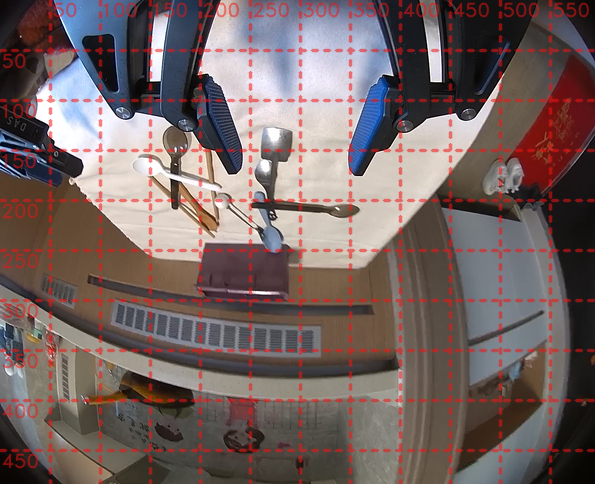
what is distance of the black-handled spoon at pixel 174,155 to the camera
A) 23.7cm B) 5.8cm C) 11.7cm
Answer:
A
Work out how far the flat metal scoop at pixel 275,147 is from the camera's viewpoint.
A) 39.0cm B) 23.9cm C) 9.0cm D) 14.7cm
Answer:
B
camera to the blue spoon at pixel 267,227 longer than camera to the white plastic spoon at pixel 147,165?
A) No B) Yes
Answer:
B
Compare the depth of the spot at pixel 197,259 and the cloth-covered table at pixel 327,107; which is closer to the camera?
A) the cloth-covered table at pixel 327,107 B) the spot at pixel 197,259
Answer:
A
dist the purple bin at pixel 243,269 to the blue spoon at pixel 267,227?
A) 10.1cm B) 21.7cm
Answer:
A
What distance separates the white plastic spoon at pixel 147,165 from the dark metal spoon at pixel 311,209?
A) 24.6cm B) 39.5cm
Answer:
A
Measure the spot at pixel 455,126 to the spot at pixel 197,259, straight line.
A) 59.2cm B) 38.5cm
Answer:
A
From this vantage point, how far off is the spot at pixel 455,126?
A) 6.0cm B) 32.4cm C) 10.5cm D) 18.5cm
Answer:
D
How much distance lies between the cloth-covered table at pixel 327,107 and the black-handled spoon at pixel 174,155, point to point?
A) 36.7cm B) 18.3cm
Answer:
B
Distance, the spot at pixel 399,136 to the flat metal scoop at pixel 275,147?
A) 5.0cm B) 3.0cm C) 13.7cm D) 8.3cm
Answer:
C
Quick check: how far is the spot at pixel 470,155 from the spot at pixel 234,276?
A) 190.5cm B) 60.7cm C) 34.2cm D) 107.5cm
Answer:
D
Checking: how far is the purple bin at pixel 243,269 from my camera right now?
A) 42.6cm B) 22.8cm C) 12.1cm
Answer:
A
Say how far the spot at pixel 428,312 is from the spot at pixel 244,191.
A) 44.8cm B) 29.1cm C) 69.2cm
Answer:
A
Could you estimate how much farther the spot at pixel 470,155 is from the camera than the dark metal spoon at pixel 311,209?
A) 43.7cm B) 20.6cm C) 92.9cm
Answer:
A
